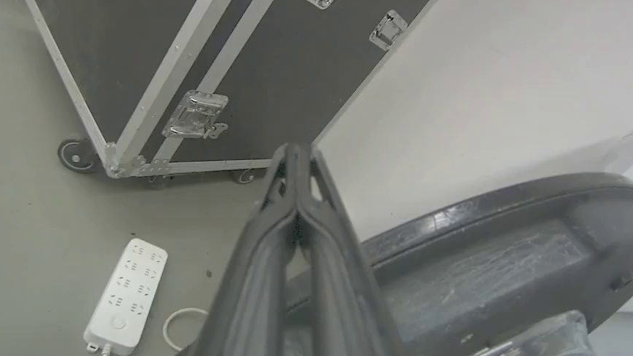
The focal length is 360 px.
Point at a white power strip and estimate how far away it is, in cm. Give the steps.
Position in the image: (127, 295)
Opposite edges: (105, 290), (149, 311)
Size in pixels = sqrt((149 - 105)**2 + (311 - 290)**2) = 49 px
Physical size ~ 9.8 cm
Distance = focal length * physical size / size in pixels = 360 * 9.8 / 49 = 72.0 cm
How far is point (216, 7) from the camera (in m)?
0.701
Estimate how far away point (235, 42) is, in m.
0.787
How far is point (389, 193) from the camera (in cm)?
118.4
